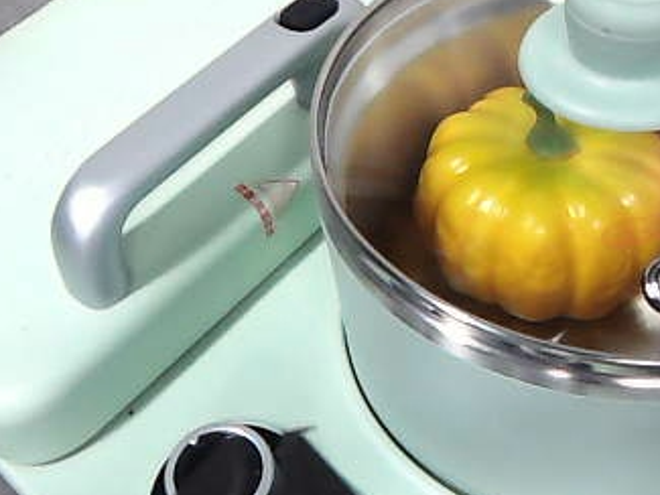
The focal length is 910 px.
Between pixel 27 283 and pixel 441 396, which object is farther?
pixel 27 283

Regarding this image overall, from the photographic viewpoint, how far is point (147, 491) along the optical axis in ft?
0.932

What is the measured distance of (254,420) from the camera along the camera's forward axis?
0.297 meters

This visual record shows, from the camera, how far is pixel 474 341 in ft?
0.688

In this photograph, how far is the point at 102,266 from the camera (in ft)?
0.911

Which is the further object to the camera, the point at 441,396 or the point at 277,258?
the point at 277,258

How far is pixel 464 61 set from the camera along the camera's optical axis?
30.2 cm

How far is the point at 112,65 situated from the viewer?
0.366m

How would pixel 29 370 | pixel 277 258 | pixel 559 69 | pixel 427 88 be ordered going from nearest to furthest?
pixel 559 69 < pixel 29 370 < pixel 427 88 < pixel 277 258

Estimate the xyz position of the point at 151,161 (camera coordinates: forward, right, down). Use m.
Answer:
(0.274, -0.054, -0.026)

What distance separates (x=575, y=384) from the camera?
0.204 metres

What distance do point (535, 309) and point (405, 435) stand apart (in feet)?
0.184

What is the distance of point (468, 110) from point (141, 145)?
0.111 meters

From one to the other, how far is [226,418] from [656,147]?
159 mm

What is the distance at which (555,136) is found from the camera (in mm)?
283

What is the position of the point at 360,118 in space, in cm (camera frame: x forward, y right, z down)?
(27.6, 0.9, -3.9)

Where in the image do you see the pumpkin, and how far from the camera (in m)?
(547,207), 0.277 m

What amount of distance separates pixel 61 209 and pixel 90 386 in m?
0.057
